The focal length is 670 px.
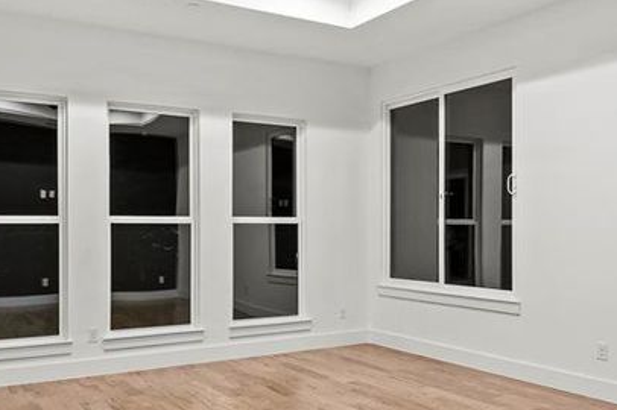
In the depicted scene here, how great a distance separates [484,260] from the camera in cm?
573

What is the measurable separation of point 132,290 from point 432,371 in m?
2.61

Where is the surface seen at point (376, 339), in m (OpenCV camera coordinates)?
(0.67, 1.35, 6.68)

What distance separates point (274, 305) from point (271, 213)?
92 centimetres

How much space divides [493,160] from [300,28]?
1.94 m

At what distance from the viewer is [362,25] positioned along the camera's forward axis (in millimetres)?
5471

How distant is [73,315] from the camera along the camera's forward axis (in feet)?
16.8

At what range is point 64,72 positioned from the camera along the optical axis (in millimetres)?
5195

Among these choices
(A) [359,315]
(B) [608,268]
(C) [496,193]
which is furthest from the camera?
(A) [359,315]

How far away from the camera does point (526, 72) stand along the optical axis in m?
5.29

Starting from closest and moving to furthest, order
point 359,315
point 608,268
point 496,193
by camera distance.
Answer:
point 608,268 < point 496,193 < point 359,315

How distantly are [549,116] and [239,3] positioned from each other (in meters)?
2.46

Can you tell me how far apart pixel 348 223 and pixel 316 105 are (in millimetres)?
1219

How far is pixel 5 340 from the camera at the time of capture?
4.91 m

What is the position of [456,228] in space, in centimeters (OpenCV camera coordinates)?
(131, 22, 603)

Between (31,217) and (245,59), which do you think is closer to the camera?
(31,217)

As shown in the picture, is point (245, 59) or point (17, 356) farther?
point (245, 59)

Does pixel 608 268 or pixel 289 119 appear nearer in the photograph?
pixel 608 268

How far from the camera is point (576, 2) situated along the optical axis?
4.92m

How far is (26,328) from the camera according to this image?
518 cm

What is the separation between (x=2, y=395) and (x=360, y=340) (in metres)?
3.45

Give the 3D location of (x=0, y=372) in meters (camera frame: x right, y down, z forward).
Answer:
(-2.28, 1.24, 4.78)

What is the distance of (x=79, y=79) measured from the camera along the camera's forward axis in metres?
5.26
